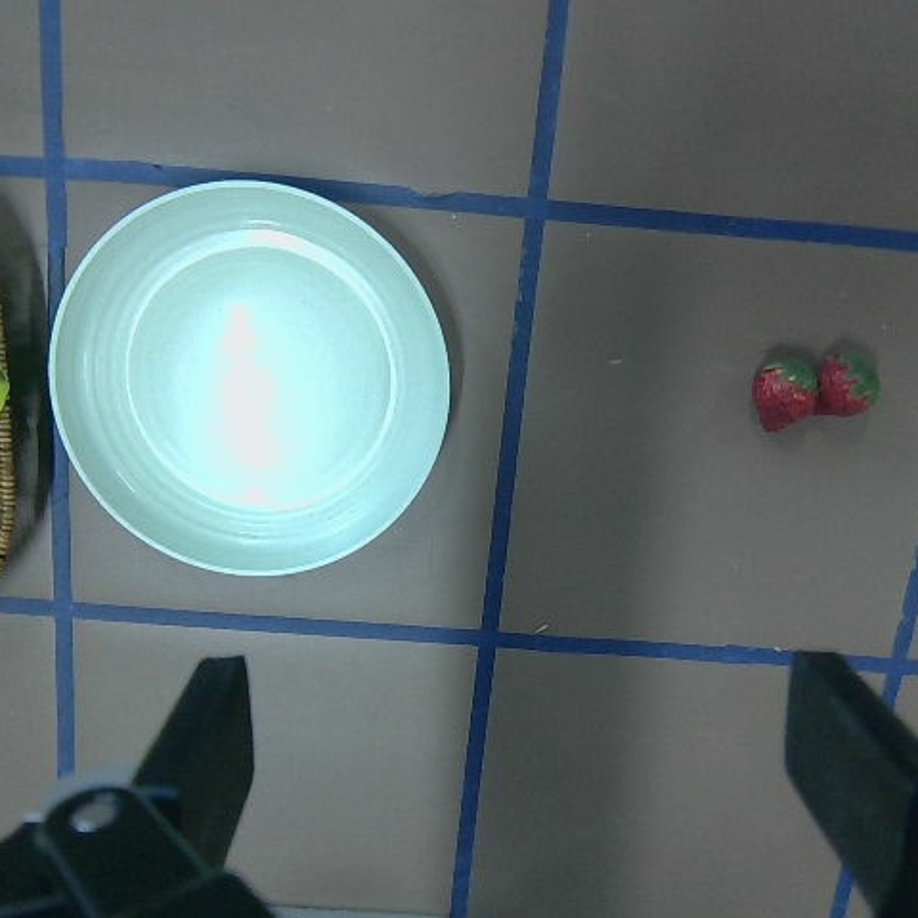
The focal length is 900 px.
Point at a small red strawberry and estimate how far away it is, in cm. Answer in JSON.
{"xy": [785, 383], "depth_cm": 44.9}
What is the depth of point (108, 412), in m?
0.455
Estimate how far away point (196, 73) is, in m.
0.429
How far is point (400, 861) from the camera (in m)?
0.547
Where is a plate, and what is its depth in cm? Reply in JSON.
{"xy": [249, 371], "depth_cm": 45.9}
